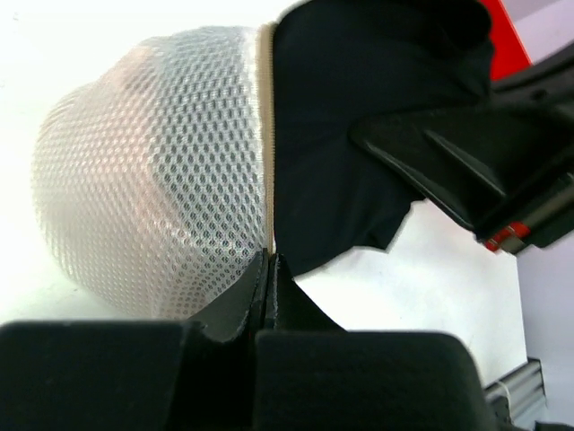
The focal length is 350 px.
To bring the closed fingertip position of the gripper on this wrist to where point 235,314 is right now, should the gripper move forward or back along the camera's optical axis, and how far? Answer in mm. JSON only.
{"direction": "back", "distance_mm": 67}

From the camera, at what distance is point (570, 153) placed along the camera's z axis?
0.455 feet

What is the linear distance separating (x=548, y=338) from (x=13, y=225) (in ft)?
2.843

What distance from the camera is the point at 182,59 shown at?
0.143 m

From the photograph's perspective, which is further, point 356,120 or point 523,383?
point 523,383

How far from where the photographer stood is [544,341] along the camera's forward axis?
0.691 m

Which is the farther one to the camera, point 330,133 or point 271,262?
point 330,133

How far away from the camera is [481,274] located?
585 millimetres

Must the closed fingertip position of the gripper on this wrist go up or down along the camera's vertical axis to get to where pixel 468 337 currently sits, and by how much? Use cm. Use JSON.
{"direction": "down", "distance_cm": 16.6}

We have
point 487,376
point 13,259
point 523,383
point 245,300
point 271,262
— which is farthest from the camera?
point 523,383

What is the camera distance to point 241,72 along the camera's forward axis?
134 millimetres

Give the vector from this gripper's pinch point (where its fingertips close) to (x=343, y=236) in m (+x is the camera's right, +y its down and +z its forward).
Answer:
(0.038, -0.007, 0.046)

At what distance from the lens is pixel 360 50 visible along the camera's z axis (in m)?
0.159

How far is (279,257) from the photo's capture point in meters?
0.138

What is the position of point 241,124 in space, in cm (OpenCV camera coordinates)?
(-1.7, -3.5, 13.2)

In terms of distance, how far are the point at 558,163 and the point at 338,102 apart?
0.097 metres

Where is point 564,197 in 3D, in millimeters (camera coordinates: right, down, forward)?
(115, -9, 143)

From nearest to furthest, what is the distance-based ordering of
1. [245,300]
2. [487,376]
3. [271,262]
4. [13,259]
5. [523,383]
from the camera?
[245,300] < [271,262] < [13,259] < [487,376] < [523,383]

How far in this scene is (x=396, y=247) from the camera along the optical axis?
44.5 centimetres

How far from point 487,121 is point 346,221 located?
0.081 m

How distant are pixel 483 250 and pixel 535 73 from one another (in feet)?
1.693

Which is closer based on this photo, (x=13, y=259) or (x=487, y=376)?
(x=13, y=259)

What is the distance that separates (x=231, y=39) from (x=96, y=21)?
0.175 meters

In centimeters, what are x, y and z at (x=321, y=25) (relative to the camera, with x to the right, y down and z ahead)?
(1.6, -8.6, 15.6)

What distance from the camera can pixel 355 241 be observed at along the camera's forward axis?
0.654 ft

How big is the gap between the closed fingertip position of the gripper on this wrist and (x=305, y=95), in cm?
8.1

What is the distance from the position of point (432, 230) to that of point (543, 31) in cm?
54.9
